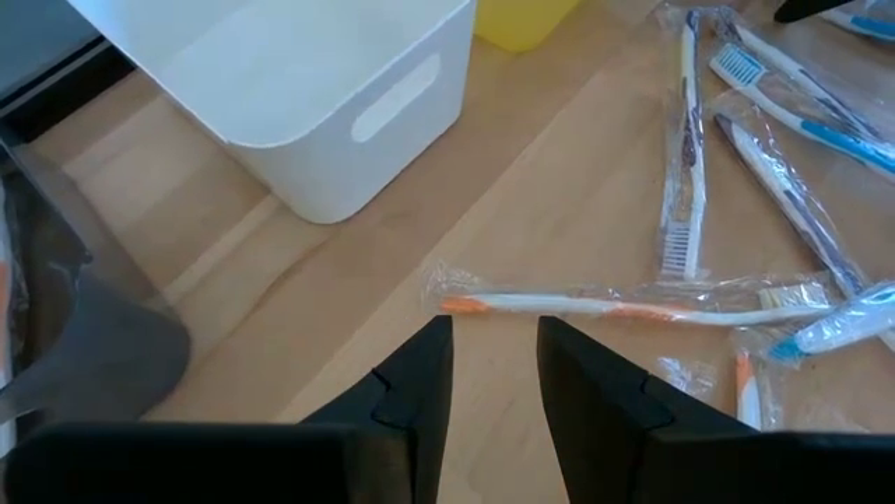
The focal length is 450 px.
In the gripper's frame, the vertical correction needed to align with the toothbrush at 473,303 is 1.6 in down.
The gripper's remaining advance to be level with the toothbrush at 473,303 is 4.0 in.
